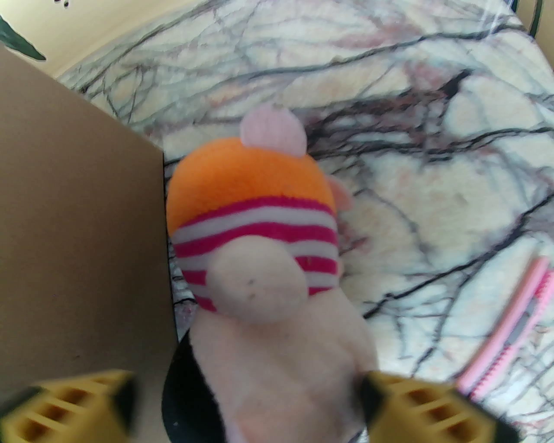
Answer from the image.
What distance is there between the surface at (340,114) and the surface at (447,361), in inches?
Somewhere around 7.3 inches.
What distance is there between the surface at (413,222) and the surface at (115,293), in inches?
Somewhere around 7.2 inches.
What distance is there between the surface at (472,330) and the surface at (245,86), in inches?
Somewhere around 9.6 inches.
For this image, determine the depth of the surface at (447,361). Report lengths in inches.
Approximately 5.4 inches.
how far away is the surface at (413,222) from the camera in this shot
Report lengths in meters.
Around 0.160 meters.
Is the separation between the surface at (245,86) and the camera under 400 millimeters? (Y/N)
Y
